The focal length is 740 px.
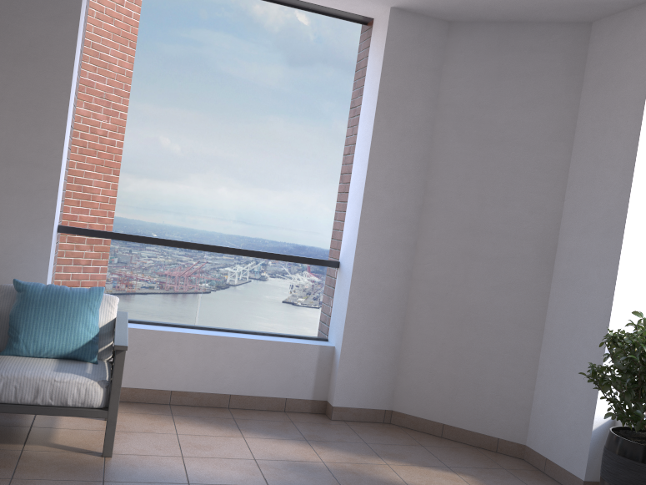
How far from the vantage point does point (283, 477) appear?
12.8 feet

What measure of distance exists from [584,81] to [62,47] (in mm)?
3271

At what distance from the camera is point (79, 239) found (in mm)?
5016

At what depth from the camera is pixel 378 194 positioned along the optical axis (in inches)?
204

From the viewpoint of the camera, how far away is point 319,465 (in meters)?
4.18

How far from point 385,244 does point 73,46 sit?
2.37m

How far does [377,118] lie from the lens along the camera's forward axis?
514 cm

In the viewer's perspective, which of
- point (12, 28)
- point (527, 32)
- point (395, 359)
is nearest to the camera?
point (12, 28)

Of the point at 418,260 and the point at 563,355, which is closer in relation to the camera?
the point at 563,355

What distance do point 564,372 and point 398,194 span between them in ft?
5.46

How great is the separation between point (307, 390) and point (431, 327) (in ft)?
3.25

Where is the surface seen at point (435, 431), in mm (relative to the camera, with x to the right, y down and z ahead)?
(792, 1332, 5130)

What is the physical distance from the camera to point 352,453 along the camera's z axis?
447 cm

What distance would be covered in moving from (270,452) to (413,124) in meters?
2.43

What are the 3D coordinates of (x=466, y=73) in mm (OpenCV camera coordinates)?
(1003, -1175, 5156)

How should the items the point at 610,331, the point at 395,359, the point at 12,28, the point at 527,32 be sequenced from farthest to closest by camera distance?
the point at 395,359 → the point at 527,32 → the point at 12,28 → the point at 610,331

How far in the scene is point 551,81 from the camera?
16.0ft

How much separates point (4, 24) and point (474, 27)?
3.01m

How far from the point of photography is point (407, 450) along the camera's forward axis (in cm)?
469

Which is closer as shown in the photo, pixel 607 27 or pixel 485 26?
pixel 607 27

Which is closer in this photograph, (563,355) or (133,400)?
(563,355)

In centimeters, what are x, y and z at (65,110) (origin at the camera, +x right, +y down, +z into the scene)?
(-157, -80, 462)

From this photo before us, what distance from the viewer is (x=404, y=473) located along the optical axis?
422 cm
